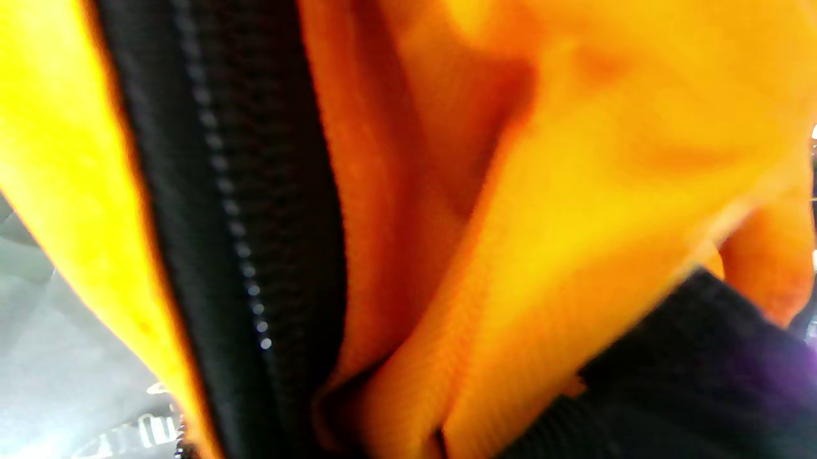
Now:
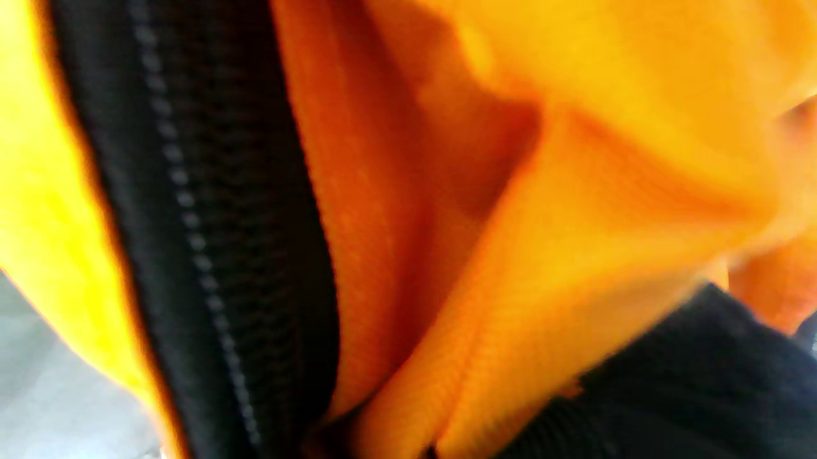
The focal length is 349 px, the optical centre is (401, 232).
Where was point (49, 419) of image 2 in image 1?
[26, 381]
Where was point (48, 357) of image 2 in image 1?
[28, 319]
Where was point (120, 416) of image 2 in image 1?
[99, 383]
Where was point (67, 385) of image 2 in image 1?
[47, 348]
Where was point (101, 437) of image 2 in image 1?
[78, 403]
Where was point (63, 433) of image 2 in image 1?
[40, 396]
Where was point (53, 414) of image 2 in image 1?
[31, 377]
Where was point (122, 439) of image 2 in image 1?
[100, 406]
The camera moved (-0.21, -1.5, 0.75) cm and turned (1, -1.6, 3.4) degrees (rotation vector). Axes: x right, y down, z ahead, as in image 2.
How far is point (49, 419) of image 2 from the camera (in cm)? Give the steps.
Same point in image 1: (26, 381)
Lens distortion: too large to triangulate
Estimated depth ≈ 43.9 cm
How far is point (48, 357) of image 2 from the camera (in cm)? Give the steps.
Same point in image 1: (28, 319)
Lens distortion: too large to triangulate
Estimated depth ≈ 43.2 cm
